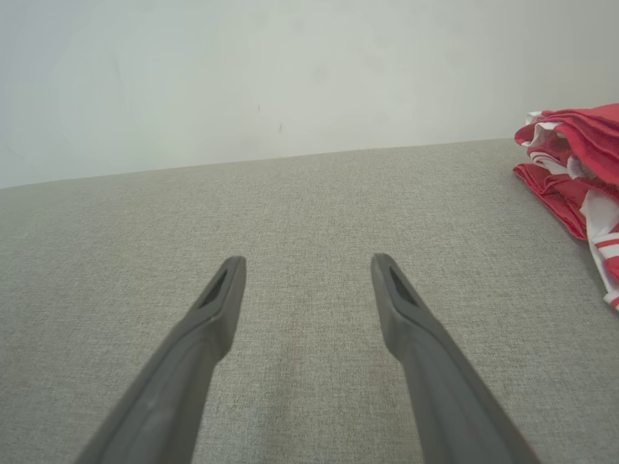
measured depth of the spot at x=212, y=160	64.8 cm
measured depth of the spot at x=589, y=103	52.3 cm
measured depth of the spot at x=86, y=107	62.4 cm
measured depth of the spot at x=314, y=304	19.8 cm
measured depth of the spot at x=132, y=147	65.4 cm
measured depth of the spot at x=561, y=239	22.0 cm
